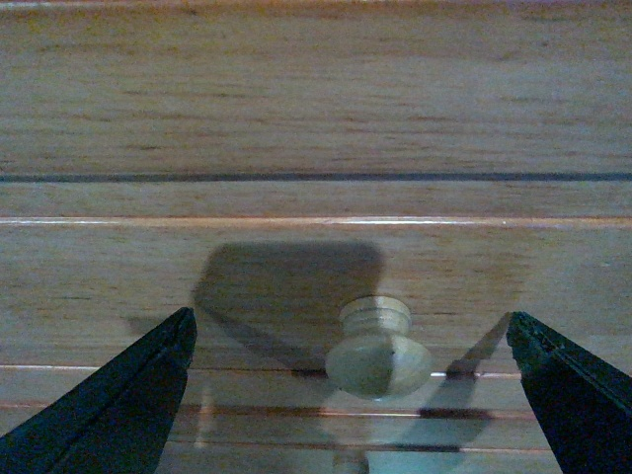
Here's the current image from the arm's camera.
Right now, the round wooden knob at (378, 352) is 2 cm from the gripper tips.
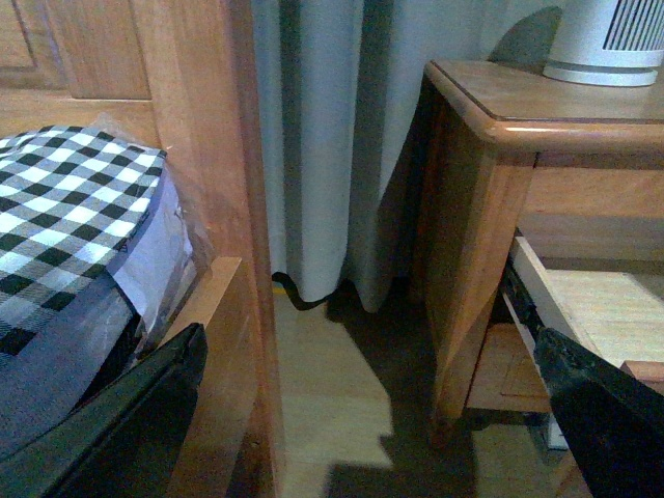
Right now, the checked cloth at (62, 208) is 20 cm from the gripper tips.
